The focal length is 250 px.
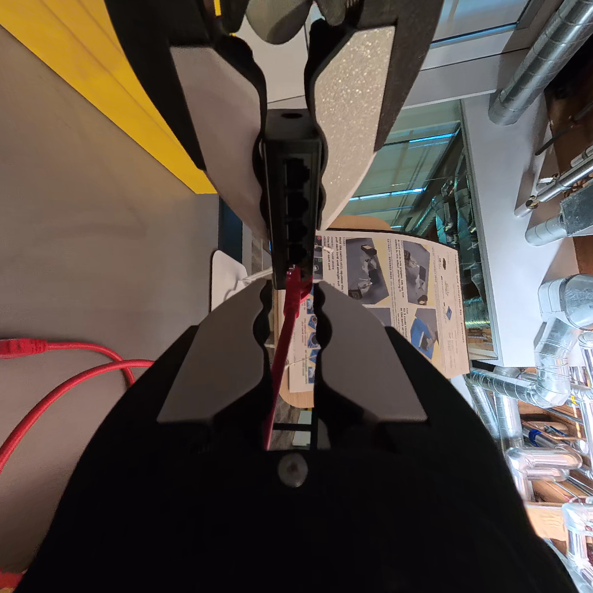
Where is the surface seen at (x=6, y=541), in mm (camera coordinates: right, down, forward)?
(-201, 170, 173)

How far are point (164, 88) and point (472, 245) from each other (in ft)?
13.508

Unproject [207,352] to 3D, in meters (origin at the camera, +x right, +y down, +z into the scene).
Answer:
(-0.030, 0.019, 0.083)

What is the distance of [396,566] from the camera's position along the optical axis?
3.9 centimetres

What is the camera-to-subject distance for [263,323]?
0.101 m

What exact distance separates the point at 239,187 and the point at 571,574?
3.739 m

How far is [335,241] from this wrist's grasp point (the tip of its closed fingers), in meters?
0.336

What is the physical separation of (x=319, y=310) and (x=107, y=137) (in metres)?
0.318

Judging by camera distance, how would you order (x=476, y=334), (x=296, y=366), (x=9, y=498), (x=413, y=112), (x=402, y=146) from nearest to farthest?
(x=9, y=498) < (x=296, y=366) < (x=413, y=112) < (x=476, y=334) < (x=402, y=146)

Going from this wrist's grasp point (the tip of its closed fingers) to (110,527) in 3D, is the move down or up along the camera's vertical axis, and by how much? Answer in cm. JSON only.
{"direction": "down", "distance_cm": 4.7}

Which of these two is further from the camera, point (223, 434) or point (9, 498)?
point (9, 498)

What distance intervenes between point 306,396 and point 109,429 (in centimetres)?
37.8

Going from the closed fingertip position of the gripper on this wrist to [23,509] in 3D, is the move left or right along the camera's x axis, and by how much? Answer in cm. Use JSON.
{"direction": "left", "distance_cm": 19.9}

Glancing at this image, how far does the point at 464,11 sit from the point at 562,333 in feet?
10.117

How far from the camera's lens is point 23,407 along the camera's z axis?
186 millimetres

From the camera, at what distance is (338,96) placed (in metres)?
0.092

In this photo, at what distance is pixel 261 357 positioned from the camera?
0.081 metres

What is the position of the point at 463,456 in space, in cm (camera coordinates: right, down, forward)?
(3.7, 3.6, 5.6)

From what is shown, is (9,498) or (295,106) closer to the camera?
(9,498)

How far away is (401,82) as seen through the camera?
3.54 inches

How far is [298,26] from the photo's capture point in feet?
0.308

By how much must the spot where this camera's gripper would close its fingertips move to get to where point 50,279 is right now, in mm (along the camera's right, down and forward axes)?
(-203, -7, 62)

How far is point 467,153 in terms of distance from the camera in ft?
9.111

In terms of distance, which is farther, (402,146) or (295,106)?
(402,146)

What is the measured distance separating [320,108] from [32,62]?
27.7 cm

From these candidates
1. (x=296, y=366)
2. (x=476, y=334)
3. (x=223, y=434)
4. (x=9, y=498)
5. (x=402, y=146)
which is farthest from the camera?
(x=402, y=146)

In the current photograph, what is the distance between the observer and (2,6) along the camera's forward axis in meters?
0.171
